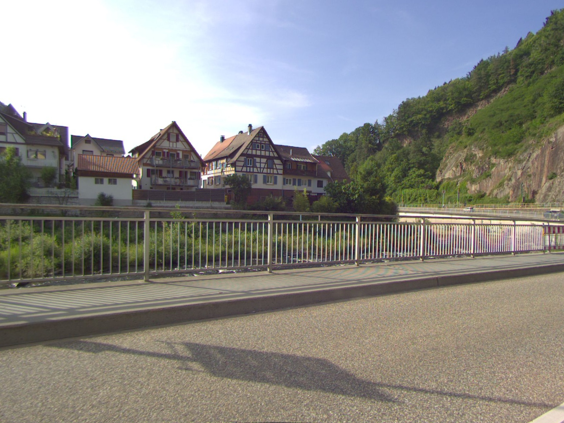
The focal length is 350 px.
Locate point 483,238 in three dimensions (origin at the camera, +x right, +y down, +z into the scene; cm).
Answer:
(645, 82, 1117)

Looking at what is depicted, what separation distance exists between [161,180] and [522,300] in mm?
51773

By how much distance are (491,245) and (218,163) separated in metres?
52.4

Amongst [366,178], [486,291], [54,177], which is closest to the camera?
[486,291]

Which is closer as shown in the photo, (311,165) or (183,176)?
(183,176)

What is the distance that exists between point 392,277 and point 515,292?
2.43 meters

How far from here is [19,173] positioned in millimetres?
39886

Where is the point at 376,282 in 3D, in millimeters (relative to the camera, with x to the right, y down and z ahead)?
(1814, 1308, 6641)

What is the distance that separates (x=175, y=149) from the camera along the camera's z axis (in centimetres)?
5339

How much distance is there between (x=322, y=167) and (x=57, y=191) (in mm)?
43128

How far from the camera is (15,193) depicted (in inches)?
1574

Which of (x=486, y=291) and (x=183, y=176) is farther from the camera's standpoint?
(x=183, y=176)

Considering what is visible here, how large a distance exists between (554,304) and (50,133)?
53.5 meters

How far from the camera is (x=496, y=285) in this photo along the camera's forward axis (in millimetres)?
7581

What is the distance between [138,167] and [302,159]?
27586 millimetres

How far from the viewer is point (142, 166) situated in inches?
2007

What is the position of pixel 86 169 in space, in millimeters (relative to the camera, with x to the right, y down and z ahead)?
(-24346, -5076, 43099)

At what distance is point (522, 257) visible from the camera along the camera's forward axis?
11.0 meters

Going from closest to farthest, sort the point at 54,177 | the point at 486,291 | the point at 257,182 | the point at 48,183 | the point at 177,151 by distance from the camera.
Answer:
1. the point at 486,291
2. the point at 48,183
3. the point at 54,177
4. the point at 177,151
5. the point at 257,182

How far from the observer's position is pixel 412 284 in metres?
7.14

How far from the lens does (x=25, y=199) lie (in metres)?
40.6

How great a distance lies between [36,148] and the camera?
44304 millimetres

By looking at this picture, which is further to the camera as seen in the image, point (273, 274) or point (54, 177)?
point (54, 177)
